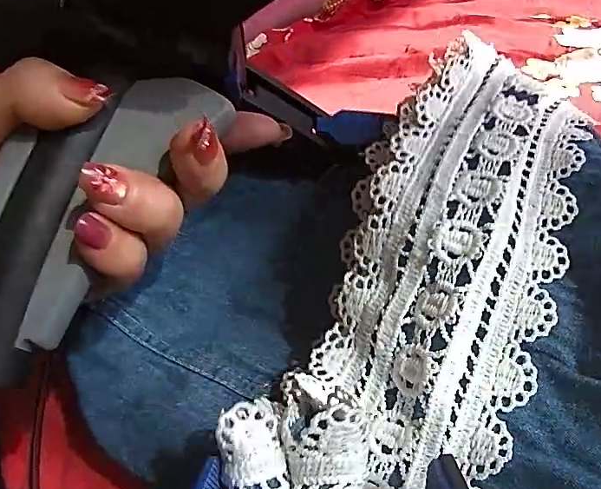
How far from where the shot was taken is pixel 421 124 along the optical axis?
6.86 inches

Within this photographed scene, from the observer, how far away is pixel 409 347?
14.7 cm

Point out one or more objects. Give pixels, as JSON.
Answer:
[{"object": "white lace hem", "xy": [442, 303]}]

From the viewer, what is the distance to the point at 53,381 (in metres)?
0.241

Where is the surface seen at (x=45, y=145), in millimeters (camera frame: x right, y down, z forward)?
(-73, -31, 140)

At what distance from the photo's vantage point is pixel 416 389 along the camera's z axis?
13.9 centimetres

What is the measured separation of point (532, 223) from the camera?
5.93 inches

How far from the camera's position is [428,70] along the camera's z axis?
0.366m

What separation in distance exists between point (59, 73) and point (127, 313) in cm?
9.9

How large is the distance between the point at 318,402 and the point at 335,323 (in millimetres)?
39

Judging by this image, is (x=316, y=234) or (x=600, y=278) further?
(x=316, y=234)

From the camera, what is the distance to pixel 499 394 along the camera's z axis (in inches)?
5.17

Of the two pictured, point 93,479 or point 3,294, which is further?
point 93,479

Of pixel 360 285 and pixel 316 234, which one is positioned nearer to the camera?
pixel 360 285

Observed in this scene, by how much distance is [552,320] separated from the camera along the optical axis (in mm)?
138

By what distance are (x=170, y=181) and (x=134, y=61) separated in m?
0.039

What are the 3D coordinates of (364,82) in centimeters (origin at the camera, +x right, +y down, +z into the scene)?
(4.6, -12.2, 38.3)

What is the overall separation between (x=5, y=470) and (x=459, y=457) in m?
0.230
